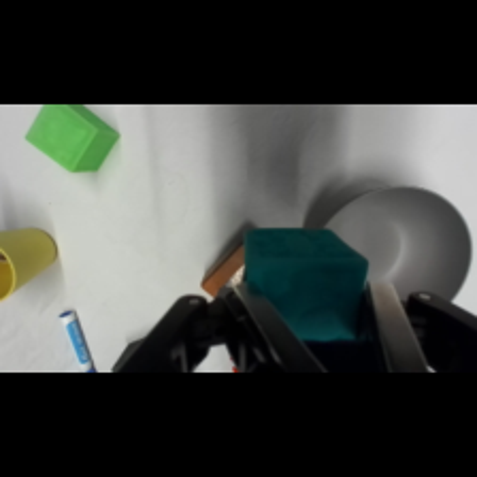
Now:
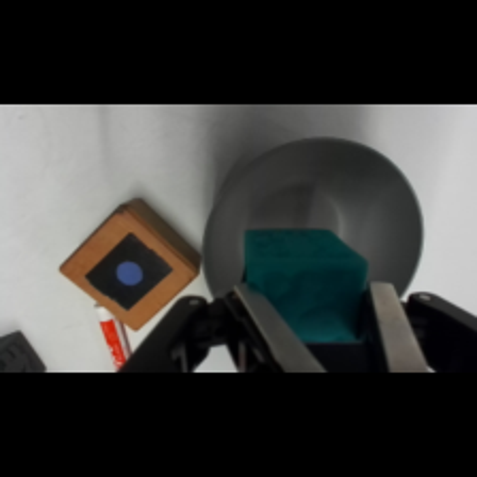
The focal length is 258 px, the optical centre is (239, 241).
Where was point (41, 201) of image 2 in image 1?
[180, 238]
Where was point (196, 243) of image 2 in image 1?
hidden
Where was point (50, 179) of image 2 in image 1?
[186, 223]
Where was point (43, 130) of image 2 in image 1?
[184, 191]
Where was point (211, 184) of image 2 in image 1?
[299, 217]
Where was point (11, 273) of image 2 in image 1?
[157, 289]
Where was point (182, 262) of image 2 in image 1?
hidden
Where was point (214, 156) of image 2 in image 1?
[300, 197]
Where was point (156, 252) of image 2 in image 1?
hidden
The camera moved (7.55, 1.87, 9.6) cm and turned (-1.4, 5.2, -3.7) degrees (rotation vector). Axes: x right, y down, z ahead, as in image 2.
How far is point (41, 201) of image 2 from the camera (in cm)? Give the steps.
Match in image 1: (180, 238)
Lens distortion: small
Corrected for the turn = (180, 238) rotated by (1.4, -5.2, 3.7) degrees = (155, 227)
Disparity in x = 155 - 41 = 114 px
Pixels from centre = 155 - 239 = -84 px
Depth = (focal length * move right - pixels from centre * move ahead) / disparity = (258 * 7.55 - (-84) * 9.6) / 114 = (1947.9 - (-806.4)) / 114 = 2754.3 / 114 = 24.2 cm
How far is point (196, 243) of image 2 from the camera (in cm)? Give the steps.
Match in image 1: hidden, so can't triangulate
Estimated depth: about 25.7 cm
